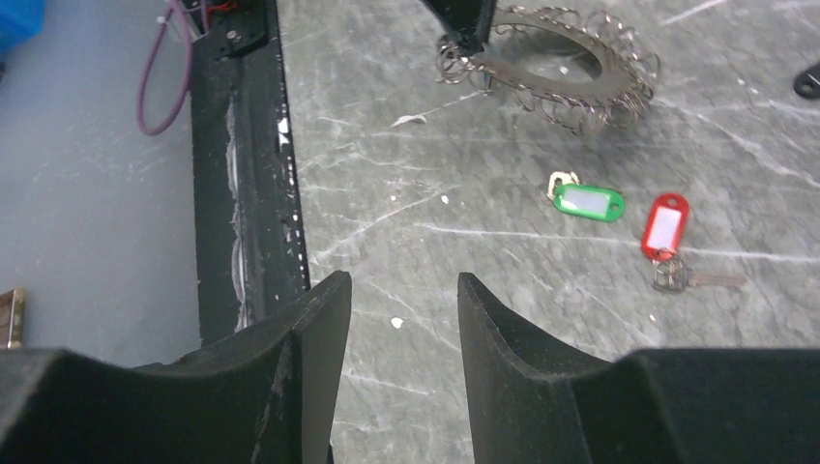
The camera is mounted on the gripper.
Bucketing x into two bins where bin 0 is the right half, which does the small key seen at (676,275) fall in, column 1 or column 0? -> column 0
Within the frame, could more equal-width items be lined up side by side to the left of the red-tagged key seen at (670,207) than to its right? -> yes
